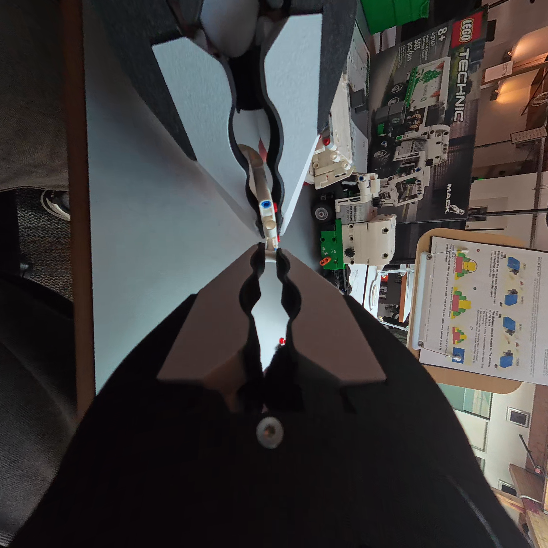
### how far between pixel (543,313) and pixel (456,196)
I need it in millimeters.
I get 331 millimeters.

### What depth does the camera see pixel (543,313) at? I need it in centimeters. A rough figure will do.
The depth is 50 centimeters.

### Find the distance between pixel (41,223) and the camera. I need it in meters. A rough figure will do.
Maybe 0.64 meters.

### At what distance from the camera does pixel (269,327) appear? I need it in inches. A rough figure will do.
It's about 10 inches away.

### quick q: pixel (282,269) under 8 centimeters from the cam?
no

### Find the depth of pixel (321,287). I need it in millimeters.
Somewhere near 99 millimeters.

